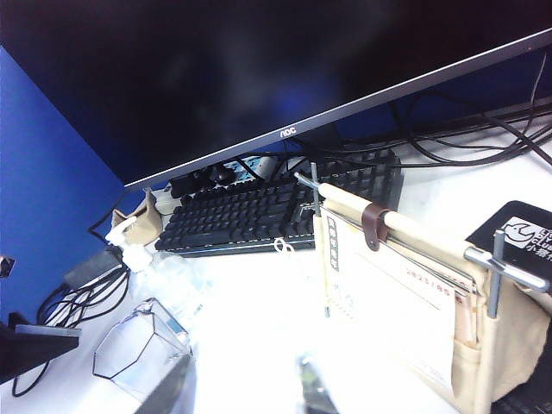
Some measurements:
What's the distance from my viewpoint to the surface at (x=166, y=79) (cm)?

50.9cm.

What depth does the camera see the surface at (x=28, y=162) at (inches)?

30.0in.

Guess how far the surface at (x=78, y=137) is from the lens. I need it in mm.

855mm.

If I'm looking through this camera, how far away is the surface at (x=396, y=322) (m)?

0.329m.

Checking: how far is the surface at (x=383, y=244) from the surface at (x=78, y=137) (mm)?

774mm.

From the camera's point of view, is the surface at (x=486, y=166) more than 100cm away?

No.

